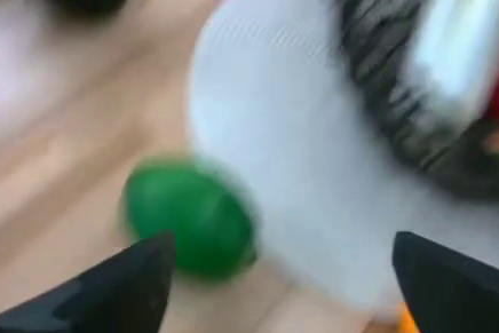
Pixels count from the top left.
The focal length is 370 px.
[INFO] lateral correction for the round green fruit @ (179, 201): Left.
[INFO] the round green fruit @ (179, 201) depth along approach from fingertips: 76 millimetres.
